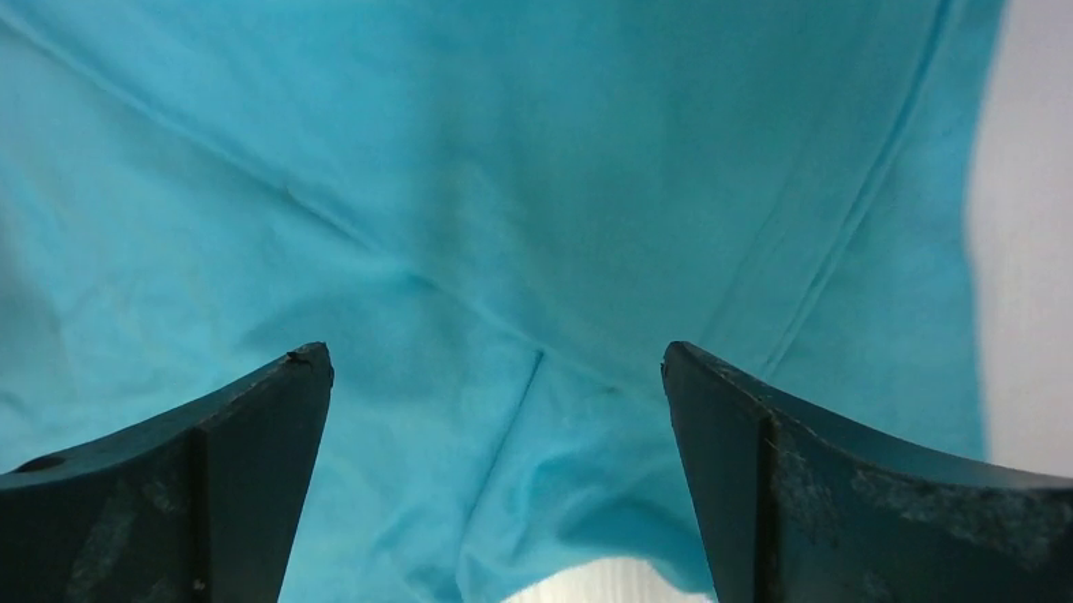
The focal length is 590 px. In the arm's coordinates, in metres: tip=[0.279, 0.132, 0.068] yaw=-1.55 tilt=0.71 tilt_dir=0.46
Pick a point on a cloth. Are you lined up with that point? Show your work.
Cloth: pixel (462, 154)
Where the gripper would land if lowered vertically: (560, 293)
Error right in the image ≈ -0.035 m
Error up in the image ≈ 0.048 m
Image right, in the arm's axes = (cos(yaw), sin(yaw)) = (cos(-1.55), sin(-1.55)) = (0.021, -1.000)
Image up, in the arm's axes = (-sin(yaw), cos(yaw)) = (1.000, 0.021)
Move = error right × image right + error up × image up = -0.035 × (0.021, -1.000) + 0.048 × (1.000, 0.021) = (0.047, 0.036) m
Target = tip + move = (0.279, 0.132) + (0.047, 0.036) = (0.326, 0.168) m
Length of the move = √(0.047² + 0.036²) = 0.059 m
Lined up (within 0.02 m)? 0.059 ≥ 0.02, so no
